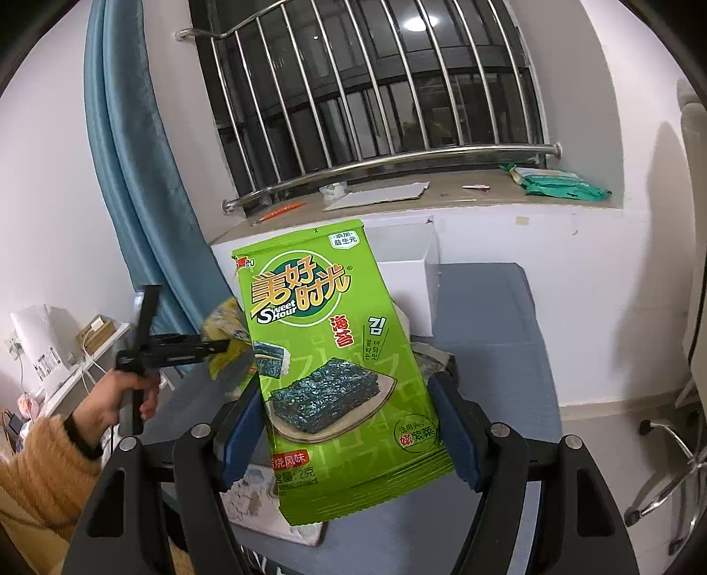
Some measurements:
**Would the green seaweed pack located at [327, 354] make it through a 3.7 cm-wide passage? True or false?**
false

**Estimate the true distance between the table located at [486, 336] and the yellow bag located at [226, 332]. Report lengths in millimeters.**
371 mm

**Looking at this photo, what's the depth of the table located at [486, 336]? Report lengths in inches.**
13.4 in

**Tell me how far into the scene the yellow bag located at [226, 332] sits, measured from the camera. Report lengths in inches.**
14.6 in

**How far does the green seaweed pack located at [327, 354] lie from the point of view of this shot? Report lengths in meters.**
0.111 m

